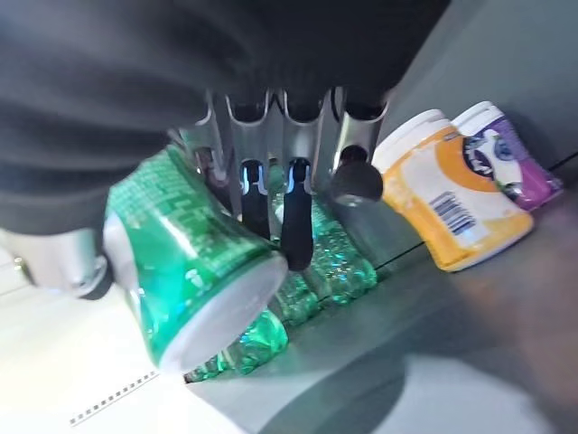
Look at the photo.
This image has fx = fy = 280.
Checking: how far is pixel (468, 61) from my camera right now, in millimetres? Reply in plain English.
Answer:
In this image, the depth of pixel (468, 61) is roughly 202 mm.
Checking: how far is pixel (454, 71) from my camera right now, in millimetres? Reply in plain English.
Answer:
In this image, the depth of pixel (454, 71) is roughly 212 mm.
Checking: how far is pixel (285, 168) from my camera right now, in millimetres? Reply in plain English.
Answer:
In this image, the depth of pixel (285, 168) is roughly 124 mm.
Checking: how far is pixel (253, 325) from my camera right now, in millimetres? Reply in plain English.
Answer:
In this image, the depth of pixel (253, 325) is roughly 260 mm.
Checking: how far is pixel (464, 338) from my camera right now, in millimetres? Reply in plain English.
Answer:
In this image, the depth of pixel (464, 338) is roughly 92 mm.
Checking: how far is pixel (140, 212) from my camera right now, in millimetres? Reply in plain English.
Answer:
In this image, the depth of pixel (140, 212) is roughly 92 mm.
